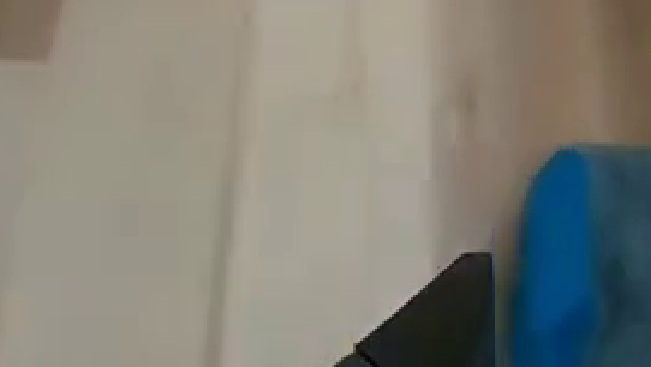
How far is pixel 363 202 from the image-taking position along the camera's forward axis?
7.09 inches

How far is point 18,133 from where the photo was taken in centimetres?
18.7

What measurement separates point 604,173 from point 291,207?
71 millimetres

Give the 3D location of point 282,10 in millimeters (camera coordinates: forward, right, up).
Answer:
(201, -10, 43)

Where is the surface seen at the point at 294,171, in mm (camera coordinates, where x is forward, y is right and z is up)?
(183, -6, 3)

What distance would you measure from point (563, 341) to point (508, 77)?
72 millimetres

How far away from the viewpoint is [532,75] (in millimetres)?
194

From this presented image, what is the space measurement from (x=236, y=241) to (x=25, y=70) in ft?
0.208

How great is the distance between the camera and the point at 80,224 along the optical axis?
17.9 cm

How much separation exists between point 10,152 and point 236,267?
5.5 cm

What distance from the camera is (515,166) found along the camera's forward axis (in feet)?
0.602

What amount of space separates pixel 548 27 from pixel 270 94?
2.94 inches

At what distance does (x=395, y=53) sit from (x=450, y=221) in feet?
0.153

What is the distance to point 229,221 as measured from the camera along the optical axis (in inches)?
7.04

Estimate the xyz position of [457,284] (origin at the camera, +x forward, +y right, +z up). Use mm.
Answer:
(92, 16, -12)

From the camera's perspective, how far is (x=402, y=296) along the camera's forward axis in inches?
6.75

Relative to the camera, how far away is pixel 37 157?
0.607 ft

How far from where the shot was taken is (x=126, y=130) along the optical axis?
0.188 meters
